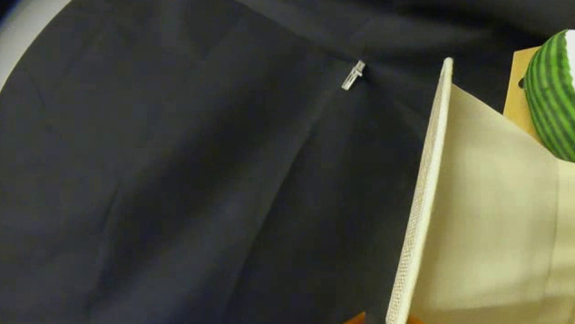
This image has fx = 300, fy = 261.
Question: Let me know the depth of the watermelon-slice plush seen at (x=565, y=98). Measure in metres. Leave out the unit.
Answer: 0.268

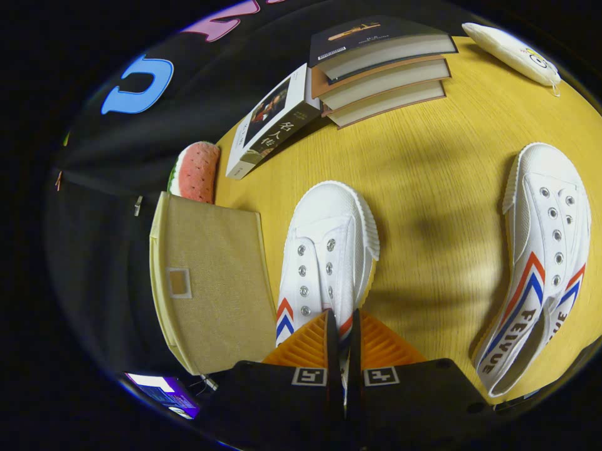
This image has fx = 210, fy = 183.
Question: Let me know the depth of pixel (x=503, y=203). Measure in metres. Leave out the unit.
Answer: 0.105

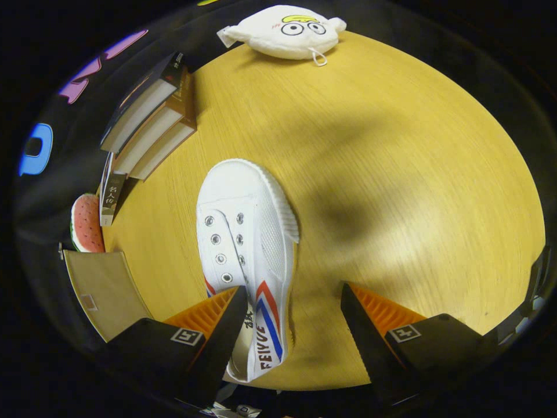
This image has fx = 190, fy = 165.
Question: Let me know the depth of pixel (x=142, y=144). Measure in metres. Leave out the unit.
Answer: 0.231

